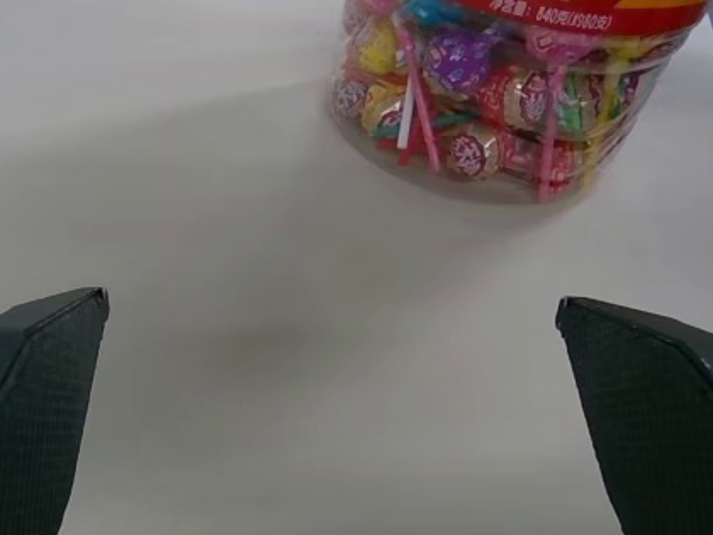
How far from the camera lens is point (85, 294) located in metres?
0.090

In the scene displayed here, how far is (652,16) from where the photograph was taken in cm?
22.8

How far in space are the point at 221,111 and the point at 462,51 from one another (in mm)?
114

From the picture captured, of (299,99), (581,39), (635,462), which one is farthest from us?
(299,99)

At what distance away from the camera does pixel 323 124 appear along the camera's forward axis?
0.300 m

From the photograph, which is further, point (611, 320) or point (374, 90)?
point (374, 90)

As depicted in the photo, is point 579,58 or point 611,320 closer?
point 611,320

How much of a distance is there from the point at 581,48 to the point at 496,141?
0.044 metres

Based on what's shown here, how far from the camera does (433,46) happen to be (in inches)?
9.43

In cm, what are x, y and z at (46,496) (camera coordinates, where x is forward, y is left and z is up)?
(7.3, 3.5, -2.6)

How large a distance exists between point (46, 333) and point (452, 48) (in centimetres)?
19.4

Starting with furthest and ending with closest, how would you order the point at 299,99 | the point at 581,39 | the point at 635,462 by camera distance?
the point at 299,99 → the point at 581,39 → the point at 635,462

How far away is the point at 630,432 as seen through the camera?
85mm

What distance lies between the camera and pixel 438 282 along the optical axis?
0.779 ft

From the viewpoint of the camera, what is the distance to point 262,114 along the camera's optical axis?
0.300 m

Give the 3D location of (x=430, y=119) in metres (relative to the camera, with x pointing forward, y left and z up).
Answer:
(0.259, -0.027, 0.056)

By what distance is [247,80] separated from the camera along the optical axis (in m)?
0.318

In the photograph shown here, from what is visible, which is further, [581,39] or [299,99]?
[299,99]

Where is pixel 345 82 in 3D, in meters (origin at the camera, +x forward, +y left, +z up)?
(0.282, 0.005, 0.077)

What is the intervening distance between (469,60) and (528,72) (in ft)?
0.068

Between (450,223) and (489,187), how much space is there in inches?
0.92

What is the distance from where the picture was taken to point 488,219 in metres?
0.269
